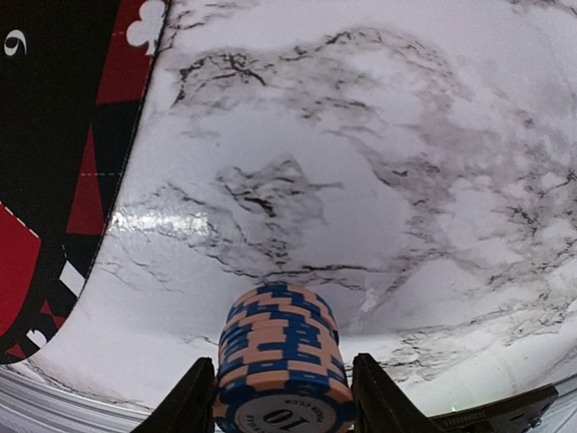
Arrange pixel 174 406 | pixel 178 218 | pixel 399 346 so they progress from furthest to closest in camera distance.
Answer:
1. pixel 399 346
2. pixel 178 218
3. pixel 174 406

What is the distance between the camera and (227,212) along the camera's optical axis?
0.093 metres

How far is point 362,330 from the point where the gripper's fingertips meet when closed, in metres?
0.036

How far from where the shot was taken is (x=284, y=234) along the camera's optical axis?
0.314 ft

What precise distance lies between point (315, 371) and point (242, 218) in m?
0.049

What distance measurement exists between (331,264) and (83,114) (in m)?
0.093

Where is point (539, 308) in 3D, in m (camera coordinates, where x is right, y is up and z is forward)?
(0.128, -0.047, 0.112)

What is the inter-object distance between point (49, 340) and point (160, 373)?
2.42 inches

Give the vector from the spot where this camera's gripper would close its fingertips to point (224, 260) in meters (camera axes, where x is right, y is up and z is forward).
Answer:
(-0.020, 0.037, 0.006)

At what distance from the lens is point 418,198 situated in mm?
92

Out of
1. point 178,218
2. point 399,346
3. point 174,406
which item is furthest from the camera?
point 399,346

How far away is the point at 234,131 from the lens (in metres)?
0.084

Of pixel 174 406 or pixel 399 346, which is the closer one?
pixel 174 406

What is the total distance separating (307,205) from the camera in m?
0.093

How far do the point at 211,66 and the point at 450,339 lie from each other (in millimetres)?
139

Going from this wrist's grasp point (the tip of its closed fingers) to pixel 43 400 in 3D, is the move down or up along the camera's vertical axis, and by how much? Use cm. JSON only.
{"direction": "down", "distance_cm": 7.9}

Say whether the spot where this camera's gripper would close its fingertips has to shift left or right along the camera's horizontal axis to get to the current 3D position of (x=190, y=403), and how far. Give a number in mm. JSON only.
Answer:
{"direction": "left", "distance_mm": 24}

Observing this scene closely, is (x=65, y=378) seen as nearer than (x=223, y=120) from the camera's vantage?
No

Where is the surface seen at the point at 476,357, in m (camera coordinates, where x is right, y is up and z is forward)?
(0.097, -0.071, 0.122)

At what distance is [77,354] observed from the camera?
120 millimetres

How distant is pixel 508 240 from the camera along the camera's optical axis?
0.321 ft

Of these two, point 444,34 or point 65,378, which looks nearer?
point 444,34

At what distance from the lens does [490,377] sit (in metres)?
0.130

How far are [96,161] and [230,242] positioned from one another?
5.0cm

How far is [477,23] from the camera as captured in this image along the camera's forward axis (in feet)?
0.231

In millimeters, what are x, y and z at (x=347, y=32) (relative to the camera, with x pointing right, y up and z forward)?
(18, 49, 74)

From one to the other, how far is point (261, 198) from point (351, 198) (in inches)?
1.06
